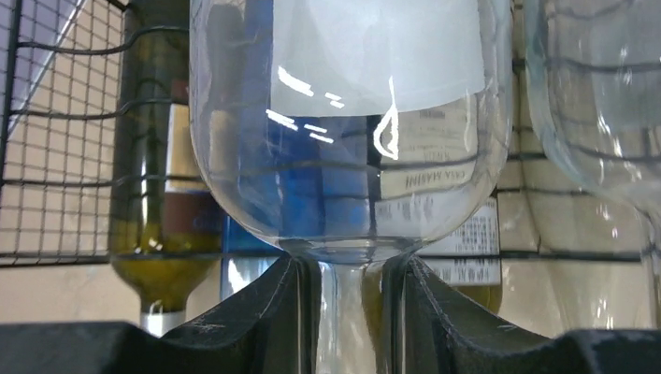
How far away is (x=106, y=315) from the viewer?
35.3 centimetres

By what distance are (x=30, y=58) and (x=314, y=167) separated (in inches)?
16.95

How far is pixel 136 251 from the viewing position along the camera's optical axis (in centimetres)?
26.3

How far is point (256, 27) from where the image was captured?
131 millimetres

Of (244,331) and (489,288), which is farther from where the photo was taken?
(489,288)

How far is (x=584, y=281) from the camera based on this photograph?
0.251m

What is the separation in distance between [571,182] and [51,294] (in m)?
0.438

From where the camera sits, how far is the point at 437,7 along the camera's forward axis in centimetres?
12.4

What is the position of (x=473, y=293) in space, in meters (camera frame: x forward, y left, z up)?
(0.197, -0.072, -0.053)

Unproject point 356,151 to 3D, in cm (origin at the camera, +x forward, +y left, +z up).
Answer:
(13.2, -0.9, 1.1)

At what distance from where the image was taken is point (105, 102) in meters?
0.384

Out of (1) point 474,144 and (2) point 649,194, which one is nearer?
(1) point 474,144

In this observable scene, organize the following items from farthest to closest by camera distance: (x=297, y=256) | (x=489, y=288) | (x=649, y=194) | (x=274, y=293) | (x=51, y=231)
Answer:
1. (x=51, y=231)
2. (x=649, y=194)
3. (x=489, y=288)
4. (x=297, y=256)
5. (x=274, y=293)

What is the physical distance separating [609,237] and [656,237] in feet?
0.091

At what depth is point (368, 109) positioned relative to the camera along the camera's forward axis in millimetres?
129

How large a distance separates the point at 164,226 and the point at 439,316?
8.70 inches

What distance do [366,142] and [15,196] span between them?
1.354 feet

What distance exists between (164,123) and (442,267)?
19.3cm

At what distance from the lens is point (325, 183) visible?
13.1 cm

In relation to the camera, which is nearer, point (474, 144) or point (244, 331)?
point (244, 331)

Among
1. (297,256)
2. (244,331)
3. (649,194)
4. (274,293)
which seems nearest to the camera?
(244,331)

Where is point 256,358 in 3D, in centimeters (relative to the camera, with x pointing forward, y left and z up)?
(7.7, 1.4, -3.3)

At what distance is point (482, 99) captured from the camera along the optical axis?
0.427ft
